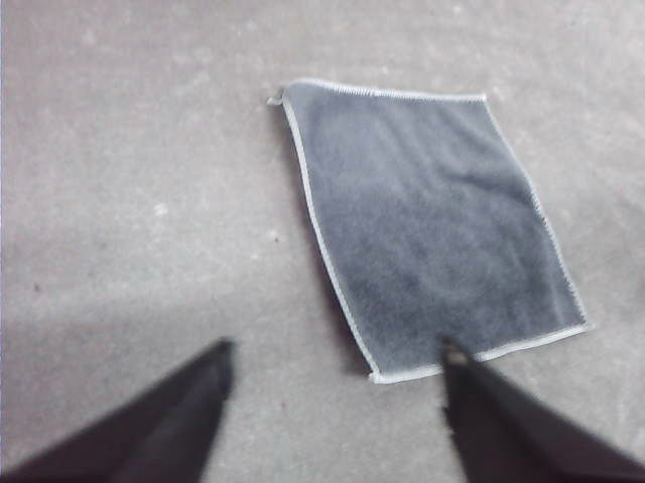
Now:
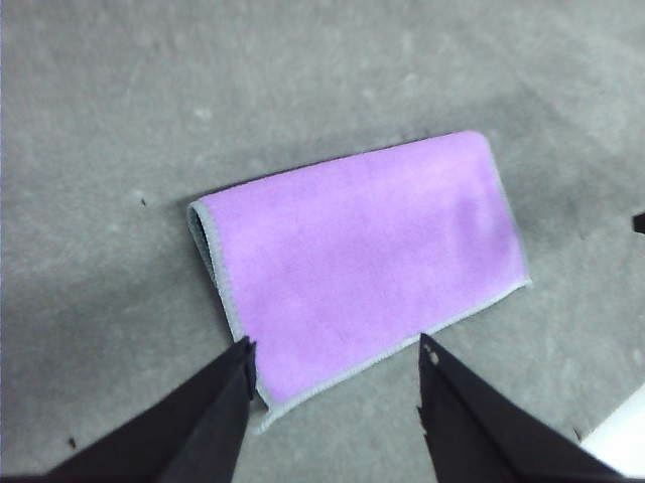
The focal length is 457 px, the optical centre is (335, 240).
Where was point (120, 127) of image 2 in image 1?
[264, 183]
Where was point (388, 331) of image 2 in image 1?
hidden
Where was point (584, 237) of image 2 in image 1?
out of view
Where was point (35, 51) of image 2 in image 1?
[211, 126]
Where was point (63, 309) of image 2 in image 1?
[214, 311]
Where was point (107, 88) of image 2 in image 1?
[257, 155]
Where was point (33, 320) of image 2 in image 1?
[192, 317]
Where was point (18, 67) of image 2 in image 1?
[199, 136]
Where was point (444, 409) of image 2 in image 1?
on the gripper
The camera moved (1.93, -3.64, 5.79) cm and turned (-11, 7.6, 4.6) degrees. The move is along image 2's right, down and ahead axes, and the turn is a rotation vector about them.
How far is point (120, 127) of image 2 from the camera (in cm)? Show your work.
In image 1: (264, 183)
Lens distortion: small
Without the rotation = (264, 183) rotated by (11, -7.6, -4.6) degrees = (187, 96)
Shift in x = 187 − 120 = 67 px
Pixels from centre = 187 − 335 = -148 px
Depth = (focal length × move right − pixels from centre × move ahead) ÷ shift = (457 × 1.93 − (-148) × 5.79) ÷ 67 = (882.01 − (-856.92)) ÷ 67 = 1738.93 ÷ 67 = 26.0 cm
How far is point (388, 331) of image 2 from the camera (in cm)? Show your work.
In image 1: hidden, so can't triangulate
Estimated depth ≈ 29.3 cm
